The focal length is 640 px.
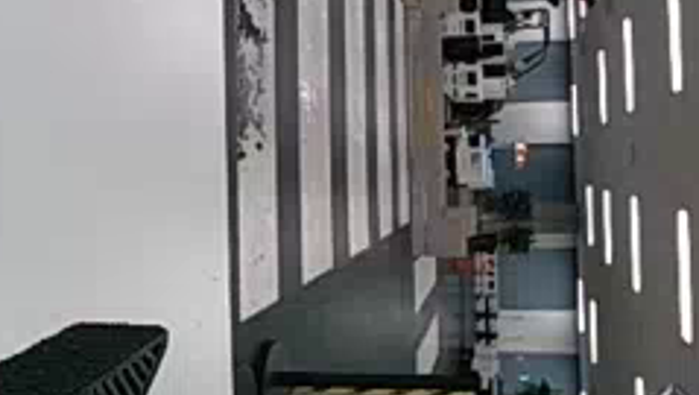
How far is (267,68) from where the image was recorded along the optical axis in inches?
108.39

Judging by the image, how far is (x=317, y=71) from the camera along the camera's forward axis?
11.305 ft

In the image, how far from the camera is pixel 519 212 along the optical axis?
38.257ft

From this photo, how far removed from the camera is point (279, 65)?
9.557 feet

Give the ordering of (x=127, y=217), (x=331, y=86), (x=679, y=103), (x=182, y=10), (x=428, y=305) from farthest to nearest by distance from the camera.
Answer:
(x=428, y=305) → (x=679, y=103) → (x=331, y=86) → (x=182, y=10) → (x=127, y=217)

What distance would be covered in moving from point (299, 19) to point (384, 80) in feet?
7.08

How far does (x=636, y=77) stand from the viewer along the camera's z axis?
303.32 inches

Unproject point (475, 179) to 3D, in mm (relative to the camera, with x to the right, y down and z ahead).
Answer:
(1881, -271, 9383)

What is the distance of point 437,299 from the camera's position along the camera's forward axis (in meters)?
8.63

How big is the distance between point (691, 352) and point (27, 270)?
21.466 feet

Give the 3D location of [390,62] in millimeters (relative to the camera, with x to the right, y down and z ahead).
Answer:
(369, -1207, 5591)

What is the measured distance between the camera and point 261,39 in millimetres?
2701

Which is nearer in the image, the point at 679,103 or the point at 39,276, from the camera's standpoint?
the point at 39,276

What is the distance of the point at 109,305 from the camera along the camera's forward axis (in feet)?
1.50

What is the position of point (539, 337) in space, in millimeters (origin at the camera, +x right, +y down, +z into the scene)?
(3531, 2588, 11783)

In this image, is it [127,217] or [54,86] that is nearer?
[54,86]

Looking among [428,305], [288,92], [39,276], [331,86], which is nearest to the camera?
[39,276]

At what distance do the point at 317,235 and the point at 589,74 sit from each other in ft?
27.62

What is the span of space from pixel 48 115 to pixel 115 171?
7.7 centimetres

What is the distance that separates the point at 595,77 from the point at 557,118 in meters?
1.14

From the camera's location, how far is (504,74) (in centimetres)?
981.9

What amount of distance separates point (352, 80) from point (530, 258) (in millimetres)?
8445

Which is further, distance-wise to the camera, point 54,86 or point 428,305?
point 428,305
